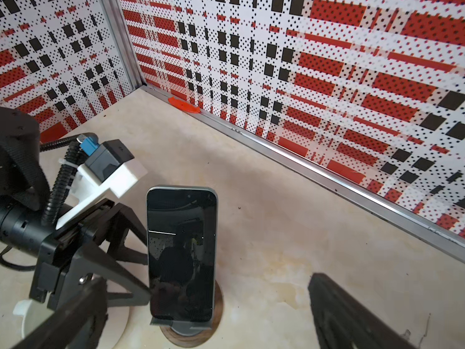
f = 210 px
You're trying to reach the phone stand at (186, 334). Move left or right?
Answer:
left
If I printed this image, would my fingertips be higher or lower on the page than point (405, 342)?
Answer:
Higher
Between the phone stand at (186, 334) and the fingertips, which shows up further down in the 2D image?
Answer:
The phone stand at (186, 334)
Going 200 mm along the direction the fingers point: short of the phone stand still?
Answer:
No
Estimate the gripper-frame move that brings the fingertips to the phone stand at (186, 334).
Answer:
Left 27 mm, then down 209 mm, then forward 95 mm
